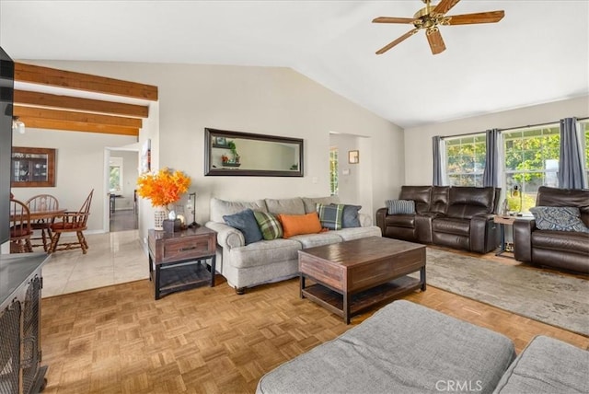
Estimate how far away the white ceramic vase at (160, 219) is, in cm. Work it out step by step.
Endpoints: (160, 207), (160, 230)
Physical size ≈ 26.9 cm
Size in pixels = 230 - 207 = 23 px
Focal length ≈ 280 px
Distance from the camera = focal length × physical size / size in pixels = 280 × 26.9 / 23 = 327.5 cm
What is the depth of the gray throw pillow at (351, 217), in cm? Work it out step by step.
Endpoints: (351, 204), (351, 228)
Physical size ≈ 33.4 cm
Size in pixels = 228 - 204 = 24 px
Distance from the camera = focal length × physical size / size in pixels = 280 × 33.4 / 24 = 389.7 cm
